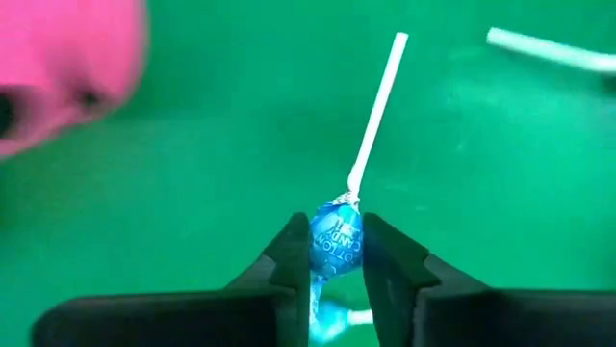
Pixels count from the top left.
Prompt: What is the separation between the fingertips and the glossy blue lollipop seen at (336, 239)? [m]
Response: 0.020 m.

